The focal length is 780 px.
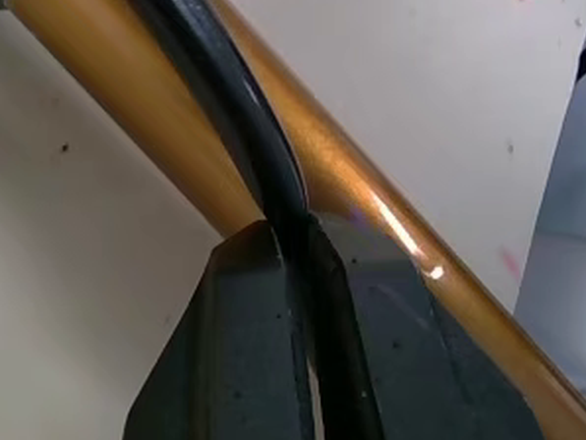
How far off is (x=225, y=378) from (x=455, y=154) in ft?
0.448

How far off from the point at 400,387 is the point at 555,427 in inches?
3.49

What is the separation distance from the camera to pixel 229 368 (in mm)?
65

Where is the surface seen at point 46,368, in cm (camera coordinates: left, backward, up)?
(3.8, -11.8, -2.3)

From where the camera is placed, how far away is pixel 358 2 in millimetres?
190

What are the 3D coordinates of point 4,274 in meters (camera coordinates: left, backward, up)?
(0.045, -0.120, -0.009)

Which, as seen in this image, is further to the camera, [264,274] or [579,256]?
[579,256]

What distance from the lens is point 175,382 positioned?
67mm

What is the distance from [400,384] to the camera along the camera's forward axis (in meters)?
0.067

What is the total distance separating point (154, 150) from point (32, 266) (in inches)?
1.09

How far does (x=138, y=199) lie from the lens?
0.137m

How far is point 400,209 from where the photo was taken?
132mm

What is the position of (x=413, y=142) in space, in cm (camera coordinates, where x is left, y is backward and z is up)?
(-2.8, -18.3, 1.8)

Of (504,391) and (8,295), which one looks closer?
(504,391)

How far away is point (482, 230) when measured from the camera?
18.6 centimetres

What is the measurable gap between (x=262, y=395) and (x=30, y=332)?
0.068 m

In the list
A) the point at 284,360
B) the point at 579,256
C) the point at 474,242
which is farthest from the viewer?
the point at 579,256

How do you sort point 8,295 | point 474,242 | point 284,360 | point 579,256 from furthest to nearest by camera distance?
point 579,256 → point 474,242 → point 8,295 → point 284,360

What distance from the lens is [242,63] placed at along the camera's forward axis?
0.082m

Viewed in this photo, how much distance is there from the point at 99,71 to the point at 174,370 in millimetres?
62

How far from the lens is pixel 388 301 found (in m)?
0.075

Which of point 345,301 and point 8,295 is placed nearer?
point 345,301

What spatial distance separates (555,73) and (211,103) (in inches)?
6.70
